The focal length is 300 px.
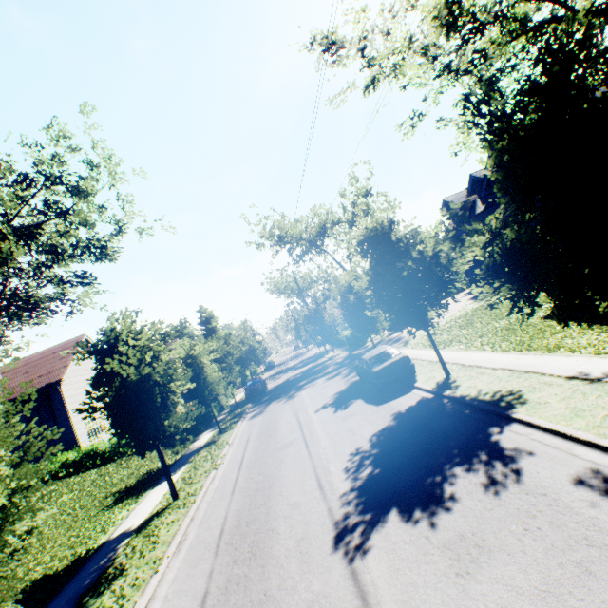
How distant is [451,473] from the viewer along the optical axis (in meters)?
6.13

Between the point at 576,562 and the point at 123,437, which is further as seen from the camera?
the point at 123,437

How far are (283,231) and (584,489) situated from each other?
37.1 meters

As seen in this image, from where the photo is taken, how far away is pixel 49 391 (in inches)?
1034

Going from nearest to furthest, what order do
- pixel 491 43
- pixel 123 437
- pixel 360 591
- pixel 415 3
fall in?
pixel 360 591, pixel 415 3, pixel 123 437, pixel 491 43

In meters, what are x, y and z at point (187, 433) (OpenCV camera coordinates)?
(-9.05, 10.08, 23.64)

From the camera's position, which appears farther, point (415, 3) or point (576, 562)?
point (415, 3)

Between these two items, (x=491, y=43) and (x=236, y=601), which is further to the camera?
(x=491, y=43)

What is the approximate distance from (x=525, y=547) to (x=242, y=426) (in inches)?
675

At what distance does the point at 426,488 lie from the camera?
19.7ft

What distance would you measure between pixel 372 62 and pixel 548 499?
11.0 metres

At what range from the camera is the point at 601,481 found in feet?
14.9

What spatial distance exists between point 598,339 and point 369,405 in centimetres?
779

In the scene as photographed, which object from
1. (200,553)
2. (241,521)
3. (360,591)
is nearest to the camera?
(360,591)

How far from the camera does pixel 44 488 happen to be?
1992cm

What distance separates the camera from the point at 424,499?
5.73m

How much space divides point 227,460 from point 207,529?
5.46 metres

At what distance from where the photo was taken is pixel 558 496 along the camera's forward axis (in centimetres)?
459

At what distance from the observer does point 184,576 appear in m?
6.54

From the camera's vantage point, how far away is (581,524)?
4.02 metres

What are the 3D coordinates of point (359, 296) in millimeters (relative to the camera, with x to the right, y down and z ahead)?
(3413, -438, 18672)

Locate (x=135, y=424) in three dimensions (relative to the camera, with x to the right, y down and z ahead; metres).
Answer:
(-6.16, 4.39, 11.10)

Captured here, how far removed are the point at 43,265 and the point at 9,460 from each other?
401 inches
